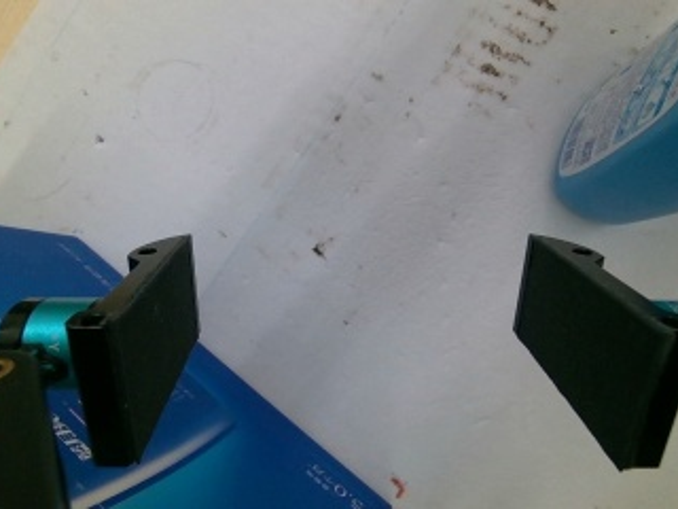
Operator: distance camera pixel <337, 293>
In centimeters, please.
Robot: Pixel <337, 293> appears at a camera distance of 25.8 cm.
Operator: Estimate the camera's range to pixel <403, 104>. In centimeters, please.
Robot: Relative to the camera, pixel <403, 104> sits at a depth of 25.8 cm.
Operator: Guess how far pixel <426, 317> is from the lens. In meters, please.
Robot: The distance from the camera to pixel <426, 317> is 0.253 m.
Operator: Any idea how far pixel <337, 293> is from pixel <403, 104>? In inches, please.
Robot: A straight line from pixel <337, 293> to pixel <403, 104> would be 4.4 in long.
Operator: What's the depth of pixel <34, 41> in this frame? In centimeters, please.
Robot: From the lens, pixel <34, 41> is about 28.8 cm away.
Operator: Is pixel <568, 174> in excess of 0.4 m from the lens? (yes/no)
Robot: No
